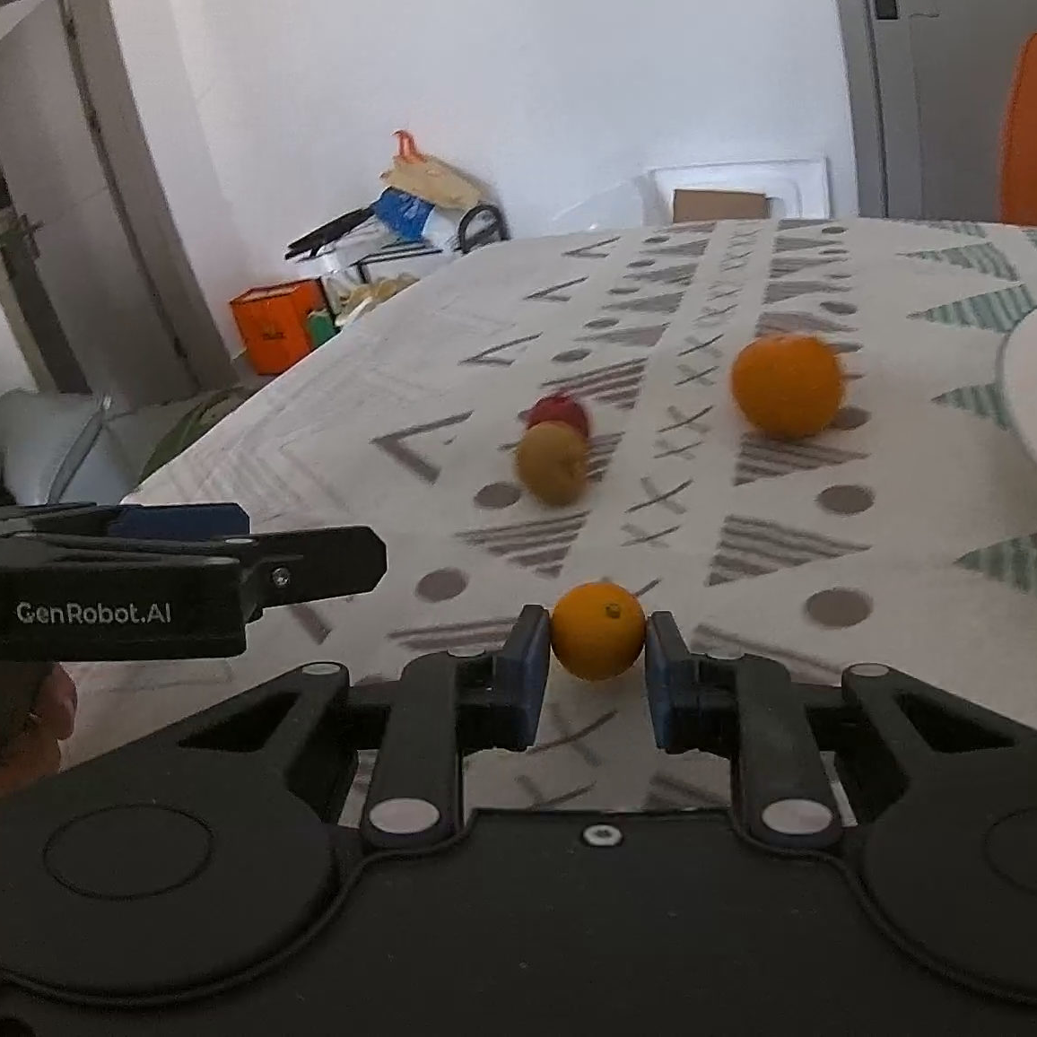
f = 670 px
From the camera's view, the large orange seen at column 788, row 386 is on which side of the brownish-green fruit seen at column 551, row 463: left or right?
right
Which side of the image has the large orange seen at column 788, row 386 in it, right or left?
right
